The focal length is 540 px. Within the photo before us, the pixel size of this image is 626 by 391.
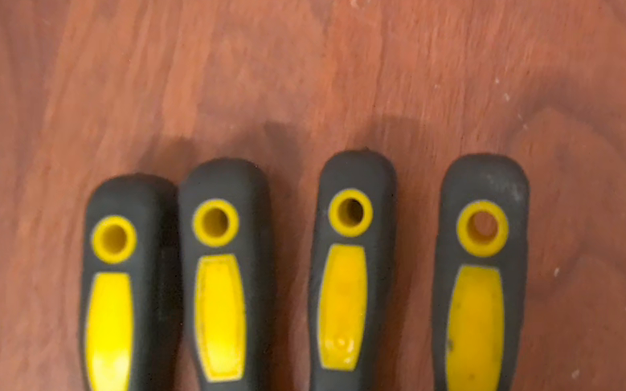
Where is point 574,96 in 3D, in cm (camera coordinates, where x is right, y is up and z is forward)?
(5.7, 2.0, 10.7)

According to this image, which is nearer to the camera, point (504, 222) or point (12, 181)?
point (504, 222)

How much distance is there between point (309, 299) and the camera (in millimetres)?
111

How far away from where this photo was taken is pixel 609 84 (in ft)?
0.345

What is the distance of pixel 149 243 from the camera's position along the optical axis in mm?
119

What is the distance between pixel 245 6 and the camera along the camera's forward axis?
128 millimetres

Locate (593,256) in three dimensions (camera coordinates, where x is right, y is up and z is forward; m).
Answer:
(0.059, -0.013, 0.106)

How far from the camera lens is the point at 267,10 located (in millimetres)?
126

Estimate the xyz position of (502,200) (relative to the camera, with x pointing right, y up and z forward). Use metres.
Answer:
(0.035, -0.001, 0.096)

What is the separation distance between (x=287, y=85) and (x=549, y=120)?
5.8 cm

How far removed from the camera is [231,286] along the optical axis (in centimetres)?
11.3

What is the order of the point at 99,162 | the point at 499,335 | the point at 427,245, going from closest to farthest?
the point at 499,335 → the point at 427,245 → the point at 99,162

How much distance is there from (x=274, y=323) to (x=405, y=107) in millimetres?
50

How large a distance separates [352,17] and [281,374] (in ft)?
0.242

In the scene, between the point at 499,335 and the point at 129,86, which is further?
the point at 129,86

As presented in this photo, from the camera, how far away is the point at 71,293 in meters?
0.138

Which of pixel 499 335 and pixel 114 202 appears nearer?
pixel 499 335

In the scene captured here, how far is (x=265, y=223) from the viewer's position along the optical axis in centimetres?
11.7

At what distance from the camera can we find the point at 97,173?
0.136 m

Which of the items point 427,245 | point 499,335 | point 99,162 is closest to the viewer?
point 499,335

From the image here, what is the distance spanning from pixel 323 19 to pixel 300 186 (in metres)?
0.035

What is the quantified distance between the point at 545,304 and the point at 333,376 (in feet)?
0.147
